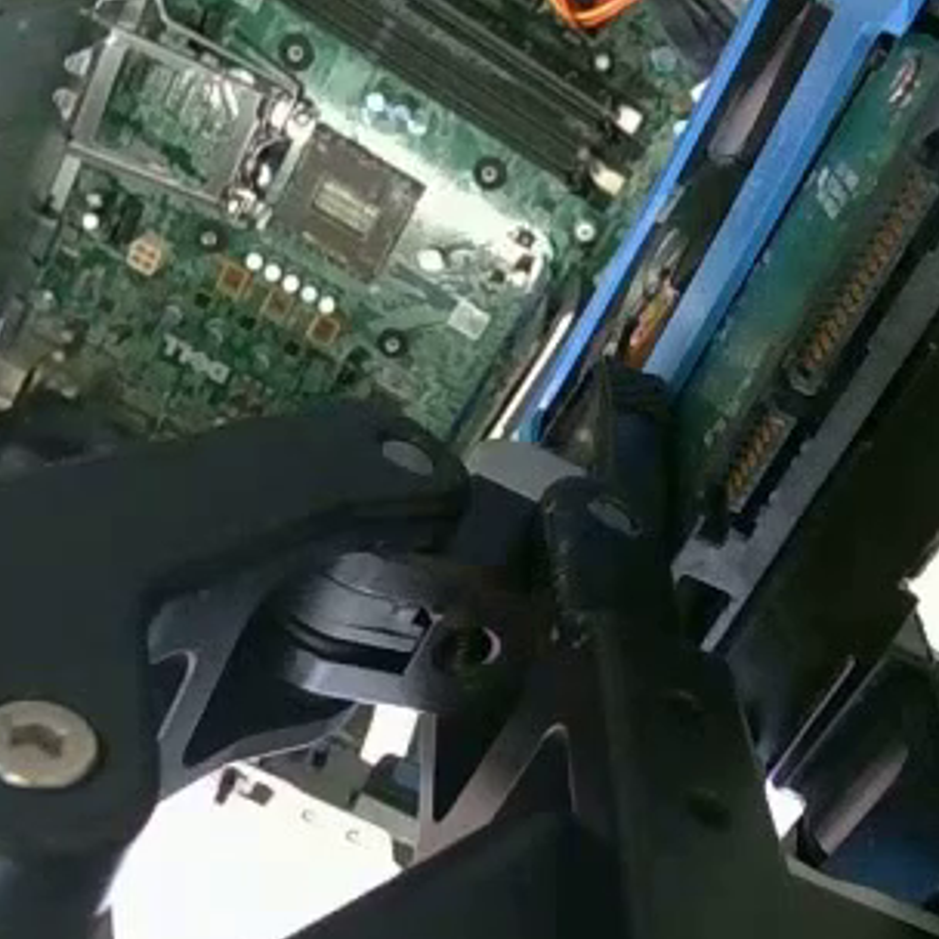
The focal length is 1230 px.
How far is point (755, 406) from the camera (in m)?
0.13
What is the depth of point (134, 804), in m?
0.07
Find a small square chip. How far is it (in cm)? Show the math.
Position in the image: (350, 202)
Opposite edges: (299, 173), (398, 236)
Size in the image = sqrt((398 - 299)^2 + (236 - 173)^2) = 117 px
Physical size: about 4.0 cm
Depth = focal length * physical size / size in the image = 1230 * 4.0 / 117 = 42.1 cm
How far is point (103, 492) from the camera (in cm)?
8.8
